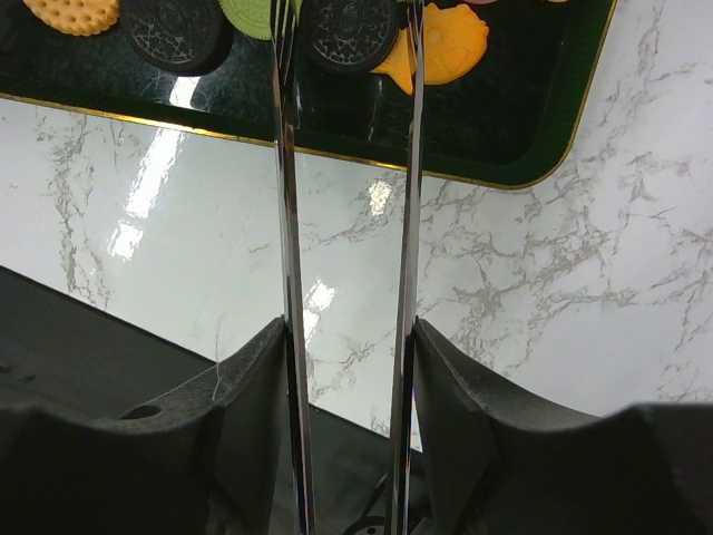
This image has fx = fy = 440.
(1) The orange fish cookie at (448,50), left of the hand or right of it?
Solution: Right.
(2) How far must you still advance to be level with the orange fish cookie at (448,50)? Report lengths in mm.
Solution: Roughly 132 mm.
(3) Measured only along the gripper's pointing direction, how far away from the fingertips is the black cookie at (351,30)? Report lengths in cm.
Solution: Roughly 13.1 cm.
